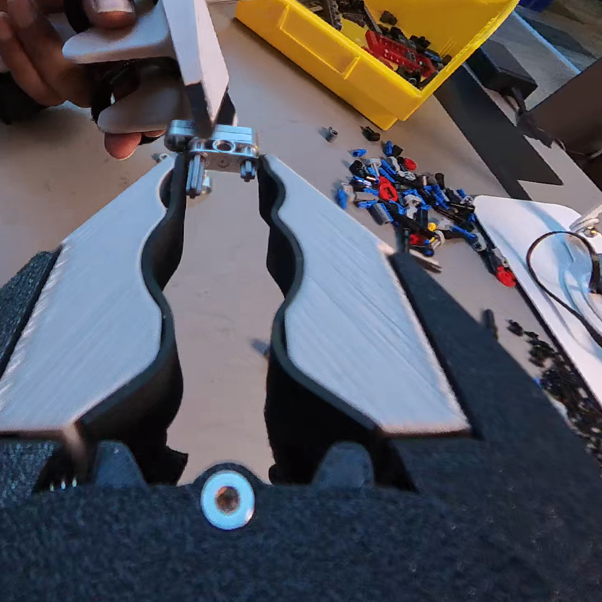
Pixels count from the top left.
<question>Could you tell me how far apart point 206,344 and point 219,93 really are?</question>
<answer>12.3 cm</answer>
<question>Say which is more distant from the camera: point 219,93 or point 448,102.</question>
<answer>Point 448,102</answer>
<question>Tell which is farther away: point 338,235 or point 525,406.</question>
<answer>Point 338,235</answer>
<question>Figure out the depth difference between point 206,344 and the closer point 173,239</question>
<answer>12.4 cm</answer>
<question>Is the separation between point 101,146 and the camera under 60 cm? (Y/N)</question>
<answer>Y</answer>
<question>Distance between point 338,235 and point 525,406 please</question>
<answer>4.6 cm</answer>
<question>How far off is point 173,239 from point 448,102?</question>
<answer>50.7 cm</answer>
